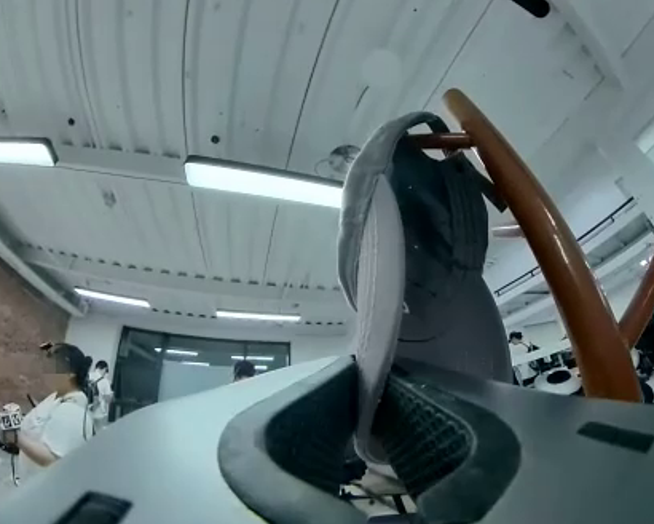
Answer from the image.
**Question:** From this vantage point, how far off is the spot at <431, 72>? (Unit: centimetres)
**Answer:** Roughly 108.3 centimetres

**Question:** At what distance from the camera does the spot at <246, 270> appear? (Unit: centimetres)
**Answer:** Roughly 308.4 centimetres

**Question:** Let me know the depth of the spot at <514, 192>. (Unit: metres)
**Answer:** Roughly 0.150 metres

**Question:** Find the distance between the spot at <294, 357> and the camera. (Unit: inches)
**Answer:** Roughly 196.2 inches

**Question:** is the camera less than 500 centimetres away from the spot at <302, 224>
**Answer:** Yes

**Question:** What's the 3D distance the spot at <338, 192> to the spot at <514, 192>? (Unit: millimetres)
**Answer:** Roughly 1354 millimetres

